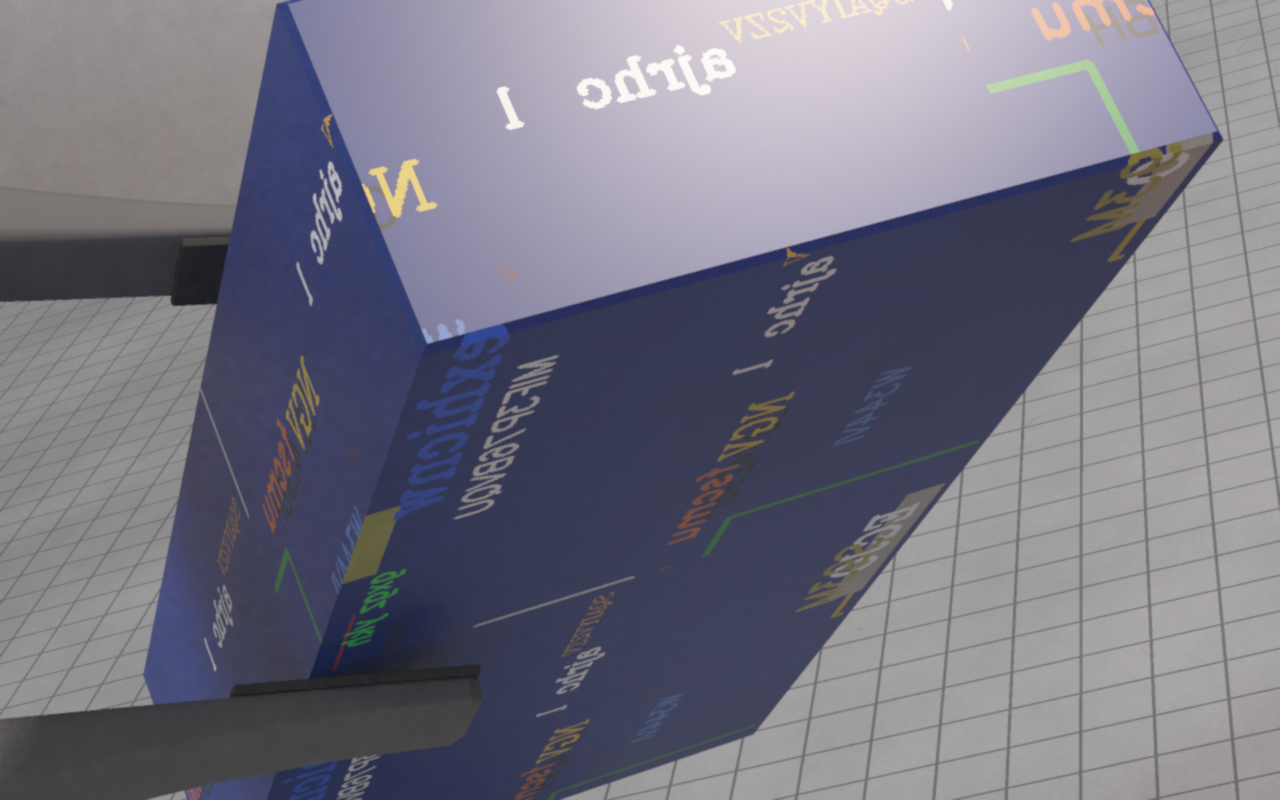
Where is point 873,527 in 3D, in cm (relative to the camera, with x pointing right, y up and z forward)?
(3.1, -1.7, 37.6)

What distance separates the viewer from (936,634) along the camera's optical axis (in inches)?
21.37

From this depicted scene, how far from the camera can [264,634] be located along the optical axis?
1.161ft

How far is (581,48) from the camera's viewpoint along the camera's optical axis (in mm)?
280

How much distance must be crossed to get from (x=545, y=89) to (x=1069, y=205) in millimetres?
58

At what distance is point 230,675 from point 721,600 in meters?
0.067

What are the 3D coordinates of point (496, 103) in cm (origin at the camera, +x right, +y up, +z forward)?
(-1.4, 2.9, 27.5)

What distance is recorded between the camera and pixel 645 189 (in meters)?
0.274

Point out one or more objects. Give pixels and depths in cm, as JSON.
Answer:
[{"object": "box", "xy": [630, 346], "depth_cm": 28.1}]

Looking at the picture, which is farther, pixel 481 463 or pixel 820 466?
pixel 820 466

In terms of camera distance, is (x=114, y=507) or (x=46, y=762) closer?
(x=46, y=762)

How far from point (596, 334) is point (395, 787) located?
14.4cm

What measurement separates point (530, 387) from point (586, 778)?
0.173 meters

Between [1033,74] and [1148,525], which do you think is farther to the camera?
[1148,525]

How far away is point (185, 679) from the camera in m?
0.410

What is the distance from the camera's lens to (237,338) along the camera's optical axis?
32.6 centimetres

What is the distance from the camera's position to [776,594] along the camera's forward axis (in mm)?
387

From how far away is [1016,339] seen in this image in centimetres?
32.7
